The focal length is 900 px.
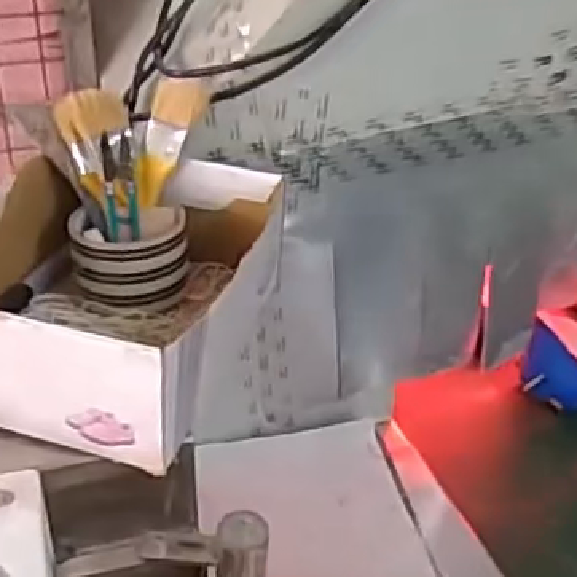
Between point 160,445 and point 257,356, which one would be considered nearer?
point 160,445

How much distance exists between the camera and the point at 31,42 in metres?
0.783

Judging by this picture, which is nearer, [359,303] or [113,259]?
[113,259]

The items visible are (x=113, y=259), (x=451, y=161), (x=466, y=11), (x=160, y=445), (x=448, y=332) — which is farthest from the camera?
(x=448, y=332)

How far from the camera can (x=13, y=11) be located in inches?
30.18

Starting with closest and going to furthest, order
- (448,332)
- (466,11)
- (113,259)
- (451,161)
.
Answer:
(113,259)
(466,11)
(451,161)
(448,332)

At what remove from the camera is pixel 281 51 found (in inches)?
26.43

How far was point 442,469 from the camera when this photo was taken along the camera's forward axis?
0.928 metres

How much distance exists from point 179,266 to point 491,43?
32.2 cm

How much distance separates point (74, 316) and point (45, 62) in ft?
0.981

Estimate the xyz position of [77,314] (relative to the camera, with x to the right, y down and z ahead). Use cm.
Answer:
(-14.5, 1.8, 61.3)

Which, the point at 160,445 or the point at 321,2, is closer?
the point at 160,445

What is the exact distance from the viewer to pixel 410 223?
809mm

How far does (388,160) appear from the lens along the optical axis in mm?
763

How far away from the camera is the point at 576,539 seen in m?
0.859

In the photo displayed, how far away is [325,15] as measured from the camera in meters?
0.667

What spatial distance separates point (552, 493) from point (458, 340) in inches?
7.03

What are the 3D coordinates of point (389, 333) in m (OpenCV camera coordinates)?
(0.098, 0.044, 0.874)

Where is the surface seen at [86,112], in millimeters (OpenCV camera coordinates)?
(-148, -129, 652)

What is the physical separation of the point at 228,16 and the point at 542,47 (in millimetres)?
268

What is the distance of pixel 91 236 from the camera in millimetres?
643

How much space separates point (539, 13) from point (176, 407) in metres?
0.460

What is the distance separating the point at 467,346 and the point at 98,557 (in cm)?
50.7
